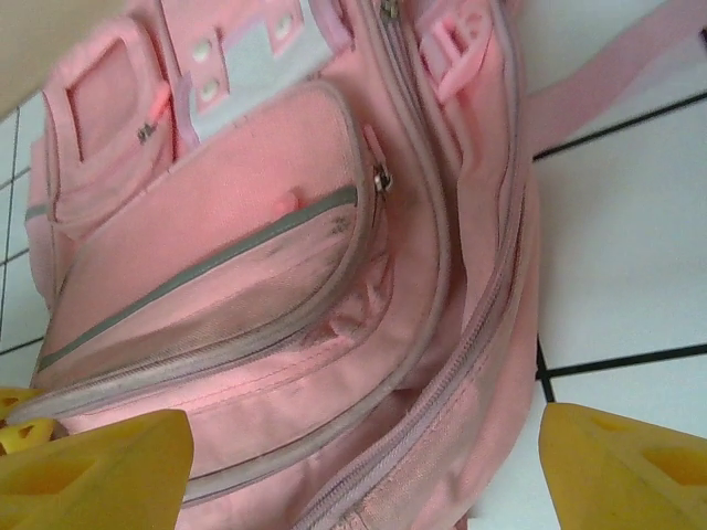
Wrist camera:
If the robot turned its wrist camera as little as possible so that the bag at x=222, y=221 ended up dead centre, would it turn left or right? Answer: left
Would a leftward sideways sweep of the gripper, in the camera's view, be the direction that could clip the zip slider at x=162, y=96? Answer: yes
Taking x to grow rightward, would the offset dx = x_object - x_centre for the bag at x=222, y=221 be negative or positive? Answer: negative
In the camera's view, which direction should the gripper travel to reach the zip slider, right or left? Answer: left
